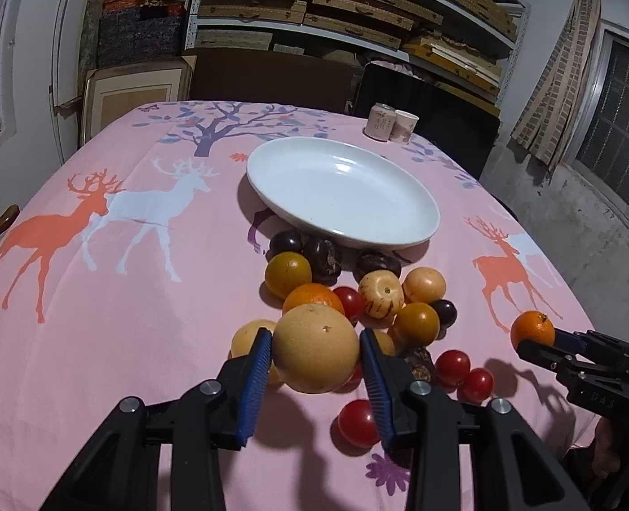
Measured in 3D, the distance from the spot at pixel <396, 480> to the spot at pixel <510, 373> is 16.8 centimetres.
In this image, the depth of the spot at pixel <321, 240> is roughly 24.3 centimetres.
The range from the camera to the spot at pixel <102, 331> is 15.3 centimetres.
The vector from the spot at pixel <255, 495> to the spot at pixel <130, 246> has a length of 22.9 centimetres.
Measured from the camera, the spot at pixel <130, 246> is 21.9 centimetres away.
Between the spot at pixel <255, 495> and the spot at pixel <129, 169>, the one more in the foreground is the spot at pixel <255, 495>.
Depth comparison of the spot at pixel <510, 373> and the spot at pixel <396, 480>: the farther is the spot at pixel <510, 373>.
